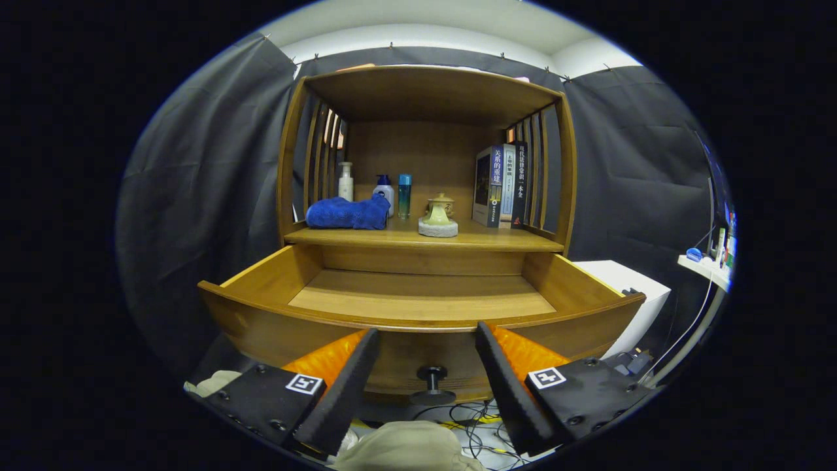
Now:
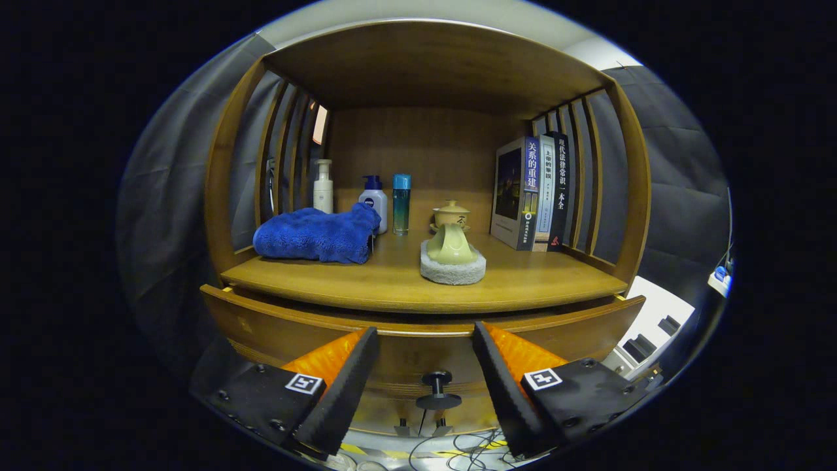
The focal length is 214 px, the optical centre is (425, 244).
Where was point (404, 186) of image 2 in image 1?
[406, 182]
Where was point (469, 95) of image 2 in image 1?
[455, 114]
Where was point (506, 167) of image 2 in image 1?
[482, 168]
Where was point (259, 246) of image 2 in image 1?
[312, 218]
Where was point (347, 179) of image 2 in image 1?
[363, 177]
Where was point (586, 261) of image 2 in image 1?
[538, 234]
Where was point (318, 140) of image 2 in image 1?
[340, 146]
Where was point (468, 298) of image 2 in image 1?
[444, 242]
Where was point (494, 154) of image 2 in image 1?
[474, 158]
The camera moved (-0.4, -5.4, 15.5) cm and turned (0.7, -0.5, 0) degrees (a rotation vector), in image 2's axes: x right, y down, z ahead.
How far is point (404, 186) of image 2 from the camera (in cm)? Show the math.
Same point in image 1: (406, 182)
Lens distortion: too large to triangulate
Depth ≈ 39.4 cm
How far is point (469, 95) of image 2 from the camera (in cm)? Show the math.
Same point in image 1: (455, 114)
Lens distortion: too large to triangulate
Depth ≈ 33.2 cm
